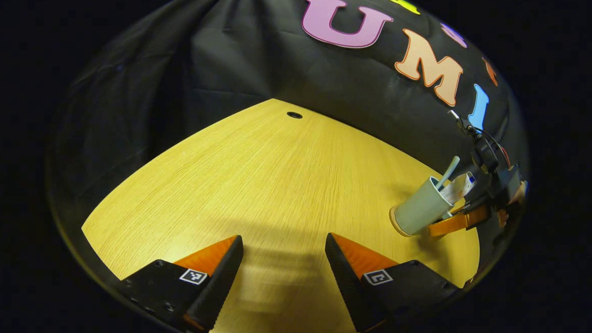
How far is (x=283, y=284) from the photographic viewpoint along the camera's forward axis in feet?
0.422

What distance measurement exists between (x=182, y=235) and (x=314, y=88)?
63.7cm

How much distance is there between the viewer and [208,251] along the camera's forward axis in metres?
0.093

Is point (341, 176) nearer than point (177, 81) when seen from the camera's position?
Yes

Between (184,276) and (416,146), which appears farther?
(416,146)

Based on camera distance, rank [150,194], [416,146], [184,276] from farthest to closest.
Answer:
[416,146] → [150,194] → [184,276]

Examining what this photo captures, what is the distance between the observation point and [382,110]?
21.15 inches

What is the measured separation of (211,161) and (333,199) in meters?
0.222

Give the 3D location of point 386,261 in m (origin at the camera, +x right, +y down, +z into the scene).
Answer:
(0.065, 0.075, 0.082)

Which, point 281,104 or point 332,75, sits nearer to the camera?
point 332,75

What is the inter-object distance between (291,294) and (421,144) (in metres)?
0.757

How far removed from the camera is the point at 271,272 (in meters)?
0.138

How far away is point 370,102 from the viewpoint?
0.533 metres

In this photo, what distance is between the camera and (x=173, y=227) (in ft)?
0.450

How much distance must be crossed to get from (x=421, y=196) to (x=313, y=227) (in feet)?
0.654

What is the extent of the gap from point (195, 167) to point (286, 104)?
0.505m

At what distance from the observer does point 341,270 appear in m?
0.090

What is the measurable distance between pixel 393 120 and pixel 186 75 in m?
0.874

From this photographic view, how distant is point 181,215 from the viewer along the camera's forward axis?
15.4 cm

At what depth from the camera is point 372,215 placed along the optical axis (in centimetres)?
25.5

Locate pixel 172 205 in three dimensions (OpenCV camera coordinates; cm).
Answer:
(-15.9, 5.6, 15.9)

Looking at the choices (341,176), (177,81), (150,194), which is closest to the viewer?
(150,194)

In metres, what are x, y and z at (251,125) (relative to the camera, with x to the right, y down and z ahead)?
(-0.113, -0.120, 0.393)
